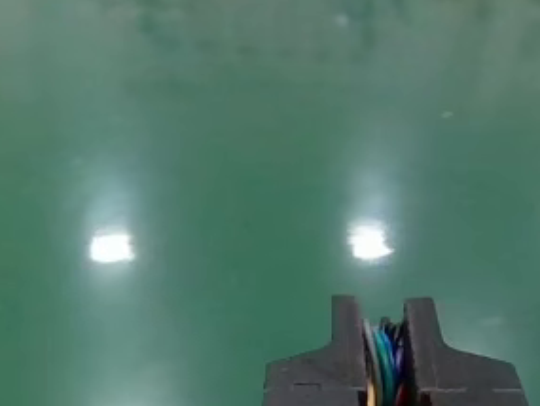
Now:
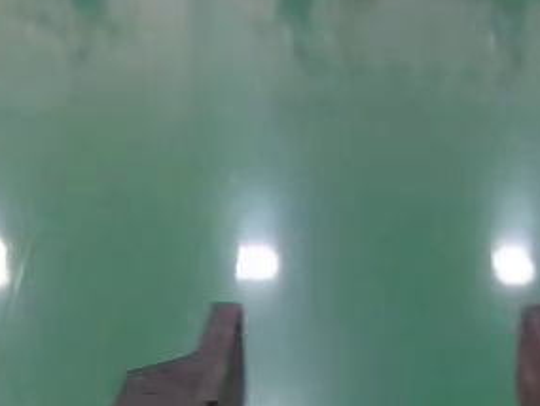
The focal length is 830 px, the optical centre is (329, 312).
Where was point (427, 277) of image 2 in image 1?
[280, 260]
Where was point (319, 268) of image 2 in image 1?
[174, 256]
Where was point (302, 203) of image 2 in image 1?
[150, 187]
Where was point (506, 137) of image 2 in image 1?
[357, 117]
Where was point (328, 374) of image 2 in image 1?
[181, 362]
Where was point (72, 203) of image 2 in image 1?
out of view
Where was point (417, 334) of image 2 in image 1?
[271, 318]
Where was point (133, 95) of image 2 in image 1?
out of view
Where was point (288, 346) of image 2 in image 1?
[139, 335]
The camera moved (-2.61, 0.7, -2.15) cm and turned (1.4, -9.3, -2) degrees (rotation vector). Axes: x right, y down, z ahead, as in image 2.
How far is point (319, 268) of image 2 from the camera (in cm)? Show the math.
In image 1: (174, 256)
Lens distortion: small
Without the rotation = (174, 256) rotated by (-1.4, 9.3, 2) degrees = (312, 274)
Shift in x = 312 − 319 = -7 px, too small to triangulate
Depth ≈ 188.6 cm
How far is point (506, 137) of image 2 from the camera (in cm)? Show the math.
In image 1: (357, 117)
Lens distortion: small
Without the rotation = (357, 117) rotated by (-1.4, 9.3, 2) degrees = (500, 138)
Shift in x = 500 − 506 = -6 px, too small to triangulate
Depth ≈ 238.7 cm
